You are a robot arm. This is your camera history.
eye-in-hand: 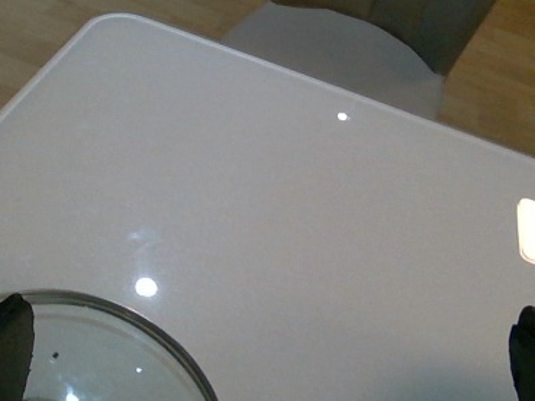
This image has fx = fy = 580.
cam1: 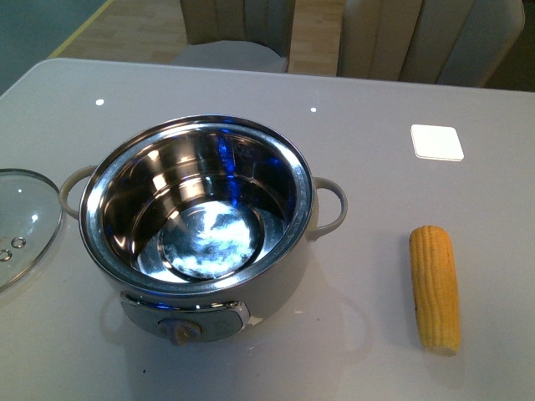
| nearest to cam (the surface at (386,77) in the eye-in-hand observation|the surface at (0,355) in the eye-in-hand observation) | The surface at (0,355) in the eye-in-hand observation |
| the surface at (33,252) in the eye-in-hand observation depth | 427 mm |
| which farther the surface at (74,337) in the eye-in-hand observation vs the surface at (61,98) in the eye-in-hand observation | The surface at (61,98) in the eye-in-hand observation |
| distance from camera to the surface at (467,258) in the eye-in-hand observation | 545 mm |
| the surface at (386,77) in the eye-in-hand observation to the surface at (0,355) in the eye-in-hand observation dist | 1249 mm |
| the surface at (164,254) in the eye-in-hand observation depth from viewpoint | 459 mm |
